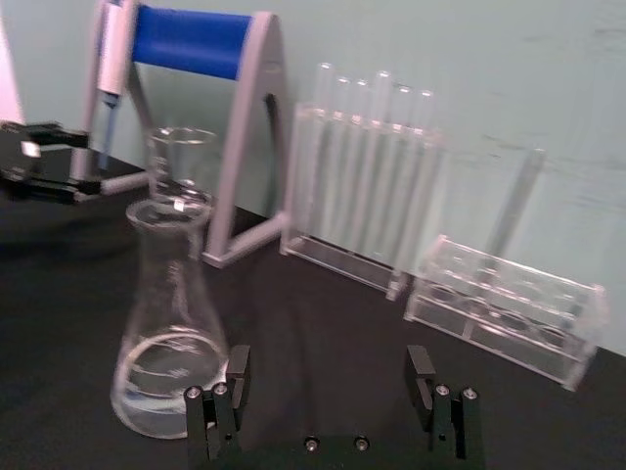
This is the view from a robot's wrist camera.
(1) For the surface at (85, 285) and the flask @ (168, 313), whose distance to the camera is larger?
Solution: surface at (85, 285)
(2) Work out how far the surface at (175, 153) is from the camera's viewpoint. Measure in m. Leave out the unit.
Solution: 0.493
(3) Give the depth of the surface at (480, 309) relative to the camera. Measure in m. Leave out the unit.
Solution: 0.416
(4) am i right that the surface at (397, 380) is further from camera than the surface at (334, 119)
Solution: no
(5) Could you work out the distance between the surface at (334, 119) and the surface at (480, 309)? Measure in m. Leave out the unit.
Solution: 0.260
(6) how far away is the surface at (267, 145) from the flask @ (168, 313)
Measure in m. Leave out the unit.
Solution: 0.367
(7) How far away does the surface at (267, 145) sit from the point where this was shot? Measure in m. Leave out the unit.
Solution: 0.551
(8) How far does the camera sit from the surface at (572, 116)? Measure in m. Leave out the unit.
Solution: 0.348
